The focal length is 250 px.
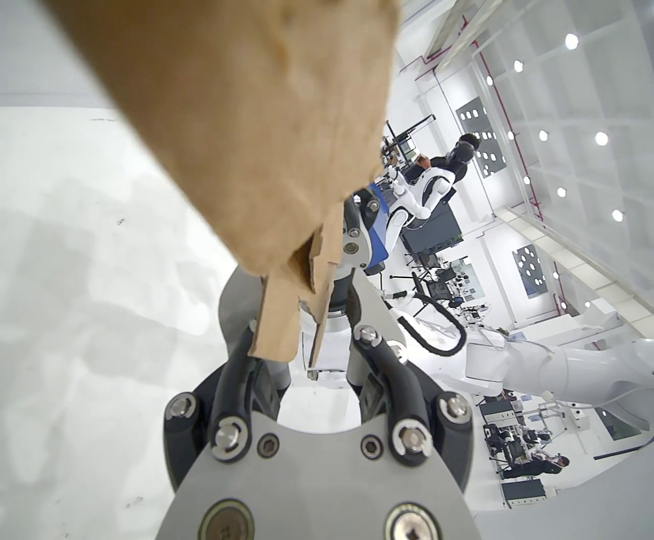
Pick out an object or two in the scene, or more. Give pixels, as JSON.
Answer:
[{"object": "carton", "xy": [278, 317]}]

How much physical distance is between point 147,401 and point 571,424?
6.942m

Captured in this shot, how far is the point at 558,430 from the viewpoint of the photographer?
14.013 feet

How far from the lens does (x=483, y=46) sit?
4.955 metres

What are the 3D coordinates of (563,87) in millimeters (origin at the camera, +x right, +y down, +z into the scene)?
(4230, -3250, 3719)

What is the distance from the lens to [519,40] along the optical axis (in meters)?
4.066

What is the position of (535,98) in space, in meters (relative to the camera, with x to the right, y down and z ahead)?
(4.386, -3.590, 4.511)

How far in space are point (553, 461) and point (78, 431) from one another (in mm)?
6463

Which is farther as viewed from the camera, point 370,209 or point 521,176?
point 521,176

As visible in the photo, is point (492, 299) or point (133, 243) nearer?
point (133, 243)

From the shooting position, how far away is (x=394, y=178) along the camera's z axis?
2.161 meters

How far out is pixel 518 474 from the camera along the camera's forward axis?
4.039m

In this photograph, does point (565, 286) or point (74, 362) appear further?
point (565, 286)

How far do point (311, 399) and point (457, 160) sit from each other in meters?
2.441

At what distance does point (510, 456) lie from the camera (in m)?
4.401

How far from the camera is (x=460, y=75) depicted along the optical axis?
224.98 inches

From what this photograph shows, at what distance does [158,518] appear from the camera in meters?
0.182

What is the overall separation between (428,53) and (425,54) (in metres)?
0.077
